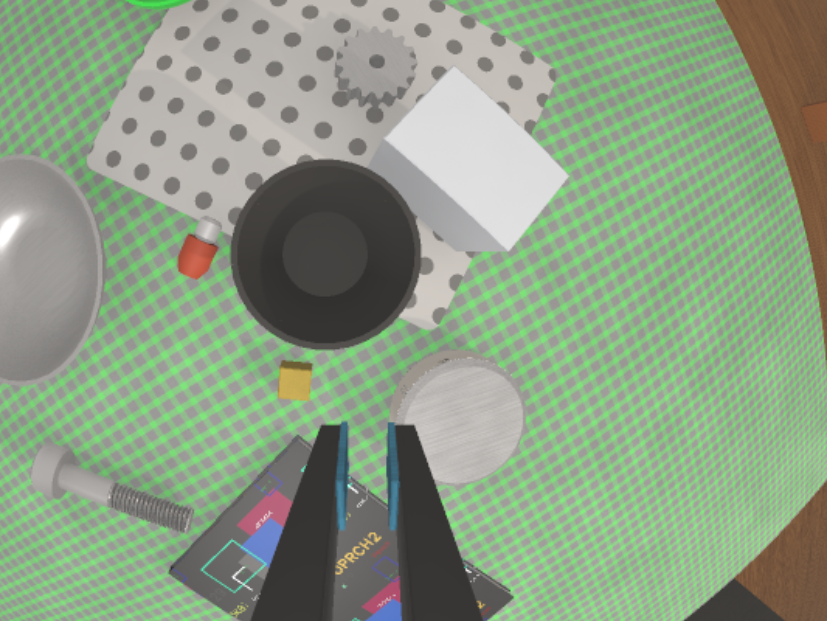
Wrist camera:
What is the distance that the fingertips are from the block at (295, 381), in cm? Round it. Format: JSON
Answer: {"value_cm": 18}
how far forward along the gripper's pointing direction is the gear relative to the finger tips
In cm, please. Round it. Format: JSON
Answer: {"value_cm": 21}
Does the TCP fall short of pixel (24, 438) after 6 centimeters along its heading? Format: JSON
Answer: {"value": true}
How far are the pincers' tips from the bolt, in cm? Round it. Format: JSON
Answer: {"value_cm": 28}
